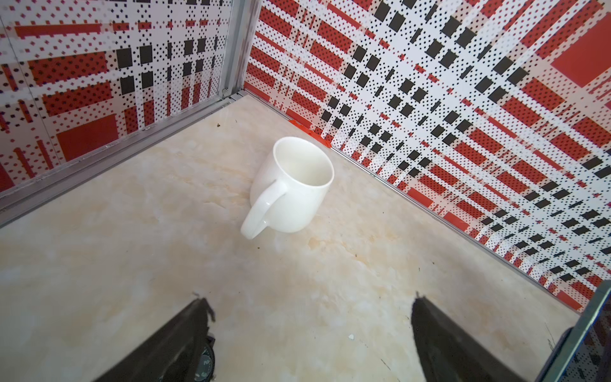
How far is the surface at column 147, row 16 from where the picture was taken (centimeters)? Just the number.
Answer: 26.4
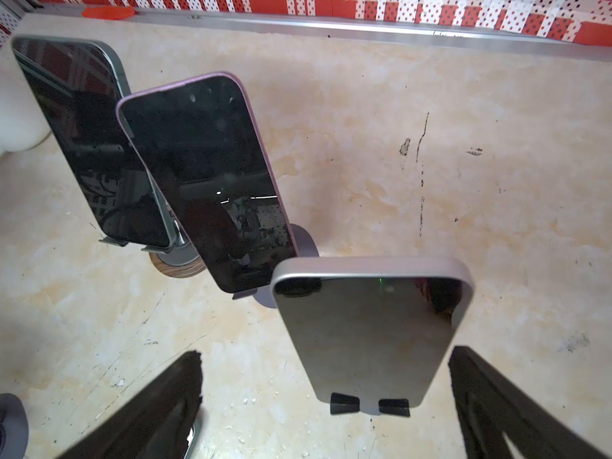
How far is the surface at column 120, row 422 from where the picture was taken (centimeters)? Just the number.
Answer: 6.8
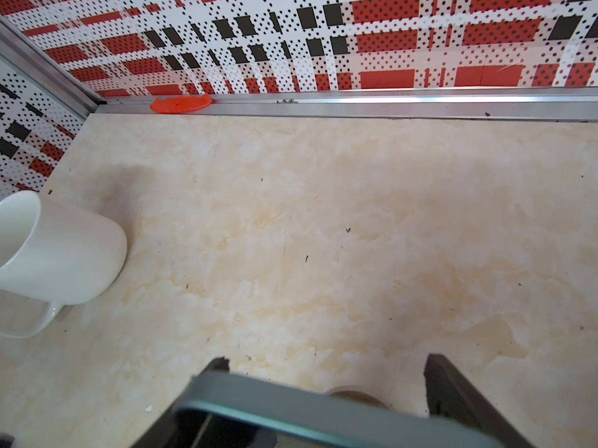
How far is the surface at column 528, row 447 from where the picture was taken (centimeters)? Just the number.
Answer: 5.3
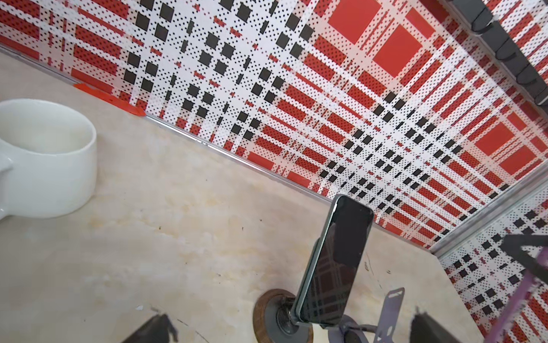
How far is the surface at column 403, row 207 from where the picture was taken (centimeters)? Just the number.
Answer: 74.6
